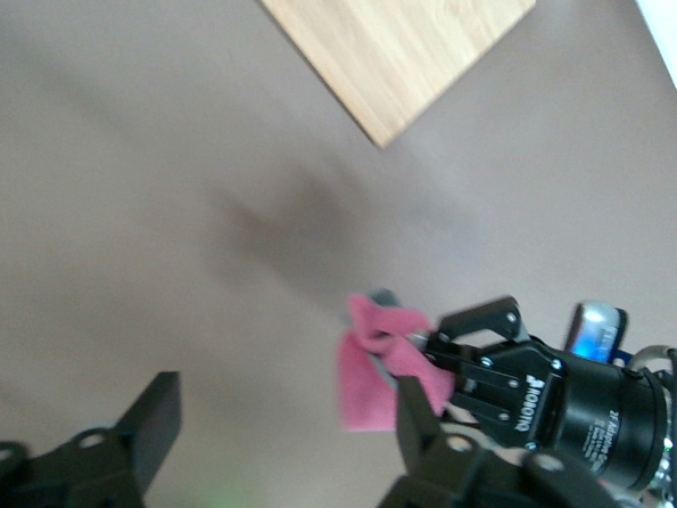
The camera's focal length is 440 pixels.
> From the wrist camera view, how far is the cloth seen at <363, 396> from the fingertips (centimeters)? Answer in JSON.
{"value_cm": 11.8}
